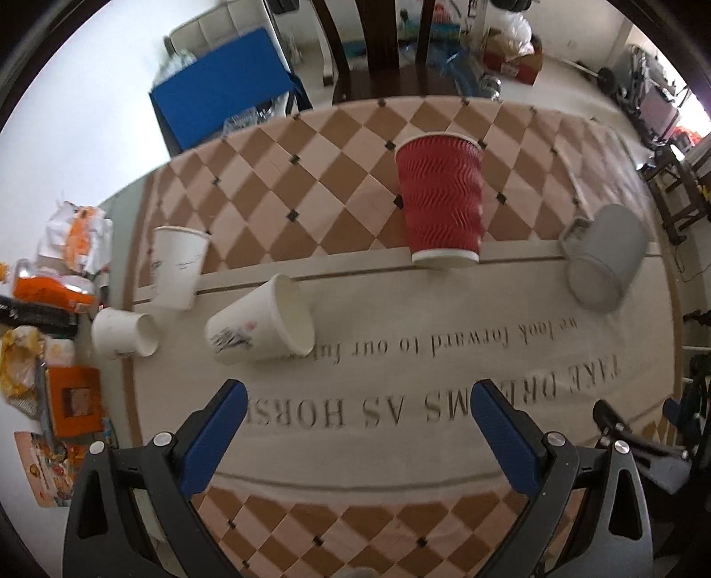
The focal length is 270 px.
<question>Please compare the white paper cup at (x=262, y=325) and the blue board at (x=222, y=85) and say which is nearer to the camera.
[A] the blue board
[B] the white paper cup</question>
<answer>B</answer>
<question>Compute the depth of the checked tablecloth at (x=400, y=529) in camera coordinates.
[A] 22.2 centimeters
[B] 37.3 centimeters</question>
<answer>A</answer>
<question>what is distance between the white paper cup at (x=262, y=325) and the checked tablecloth at (x=400, y=529)
[A] 26.5 centimeters
[B] 48.3 centimeters</question>
<answer>A</answer>
<question>What's the white paper cup at (x=262, y=325)'s width?
[A] 12.8 centimeters
[B] 6.2 centimeters
[C] 26.5 centimeters
[D] 55.0 centimeters</question>
<answer>B</answer>
<question>Depth of the red ribbed cup at (x=442, y=200) from the viewer?
[A] 92.5 centimeters
[B] 44.4 centimeters
[C] 192.6 centimeters
[D] 21.3 centimeters</question>
<answer>D</answer>
